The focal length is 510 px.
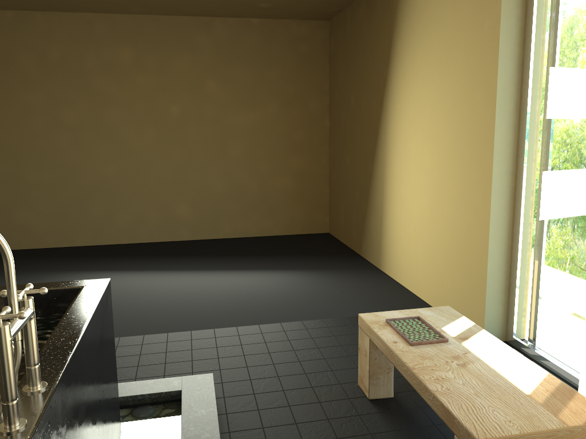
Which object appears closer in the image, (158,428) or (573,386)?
(158,428)

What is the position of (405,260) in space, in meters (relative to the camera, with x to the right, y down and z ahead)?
(0.96, 0.42, 4.33)

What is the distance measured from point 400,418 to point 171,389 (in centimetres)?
112

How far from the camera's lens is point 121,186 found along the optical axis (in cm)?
604

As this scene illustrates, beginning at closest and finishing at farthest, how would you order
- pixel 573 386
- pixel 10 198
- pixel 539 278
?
pixel 573 386 → pixel 539 278 → pixel 10 198

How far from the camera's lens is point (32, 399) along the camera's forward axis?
1.17 metres

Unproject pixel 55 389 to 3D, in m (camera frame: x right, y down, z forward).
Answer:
(-0.57, 0.43, 1.22)

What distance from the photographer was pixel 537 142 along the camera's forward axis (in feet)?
9.48

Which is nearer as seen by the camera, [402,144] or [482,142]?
[482,142]

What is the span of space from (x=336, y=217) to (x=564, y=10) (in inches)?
155

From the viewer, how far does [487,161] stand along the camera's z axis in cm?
309

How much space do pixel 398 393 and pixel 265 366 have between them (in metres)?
0.77

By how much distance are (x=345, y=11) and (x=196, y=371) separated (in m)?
4.30

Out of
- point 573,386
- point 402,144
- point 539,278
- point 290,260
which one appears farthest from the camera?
point 290,260

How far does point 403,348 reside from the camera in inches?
87.4

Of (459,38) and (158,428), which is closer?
(158,428)

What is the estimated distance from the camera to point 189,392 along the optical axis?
249 centimetres

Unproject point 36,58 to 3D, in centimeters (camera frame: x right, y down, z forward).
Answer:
(-285, -170, 564)

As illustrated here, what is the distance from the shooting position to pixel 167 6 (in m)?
5.42

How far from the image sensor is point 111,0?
5.16m

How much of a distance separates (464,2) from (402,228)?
6.11ft

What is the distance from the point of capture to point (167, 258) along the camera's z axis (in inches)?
214

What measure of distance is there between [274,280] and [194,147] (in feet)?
7.67
